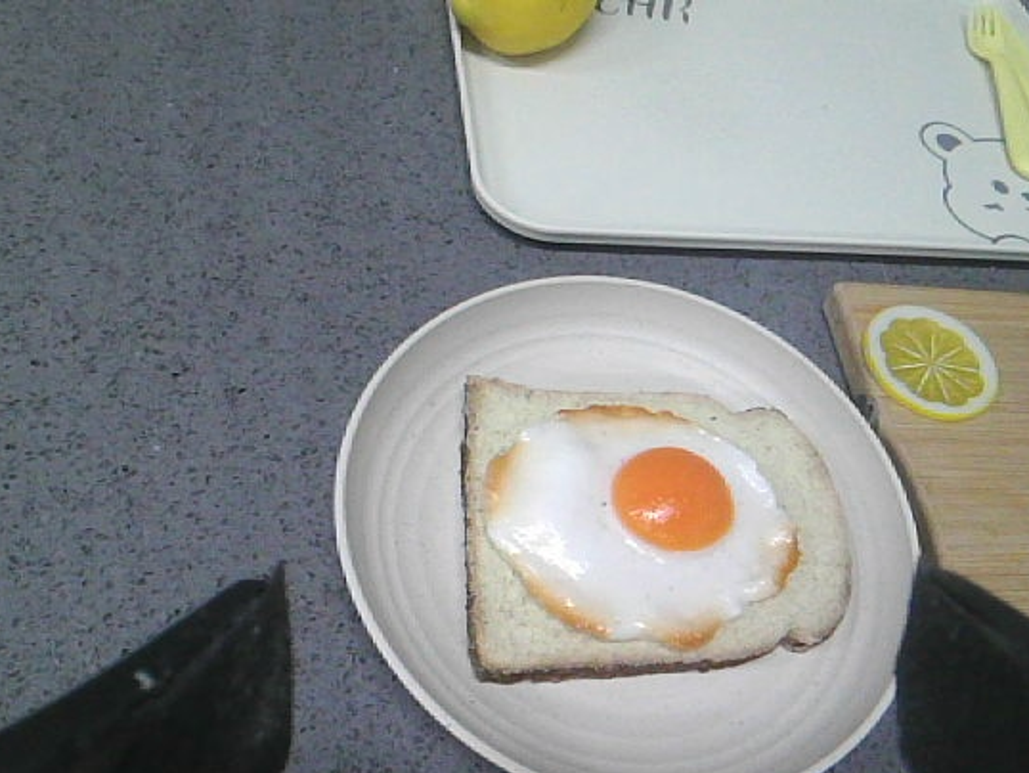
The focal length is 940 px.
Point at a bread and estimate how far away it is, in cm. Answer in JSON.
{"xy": [517, 641], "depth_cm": 28.6}
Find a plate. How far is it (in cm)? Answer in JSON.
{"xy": [729, 737], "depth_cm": 29.4}
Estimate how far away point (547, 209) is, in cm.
41.7
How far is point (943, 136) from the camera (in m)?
0.519
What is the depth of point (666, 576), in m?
0.302
